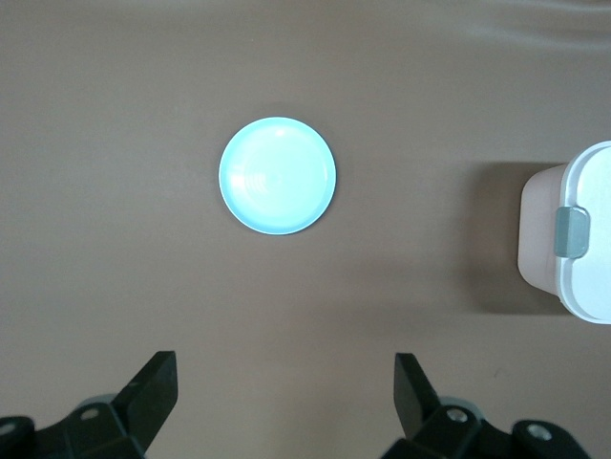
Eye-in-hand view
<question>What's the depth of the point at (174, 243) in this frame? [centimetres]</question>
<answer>60.7 centimetres</answer>
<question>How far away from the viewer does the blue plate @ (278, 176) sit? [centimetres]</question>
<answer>59.8 centimetres</answer>
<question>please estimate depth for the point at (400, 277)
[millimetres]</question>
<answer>623 millimetres</answer>
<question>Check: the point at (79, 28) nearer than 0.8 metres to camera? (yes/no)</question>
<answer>Yes</answer>
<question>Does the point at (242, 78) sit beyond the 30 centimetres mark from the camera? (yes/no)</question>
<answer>Yes</answer>
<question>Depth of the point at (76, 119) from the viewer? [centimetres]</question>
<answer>59.1 centimetres</answer>
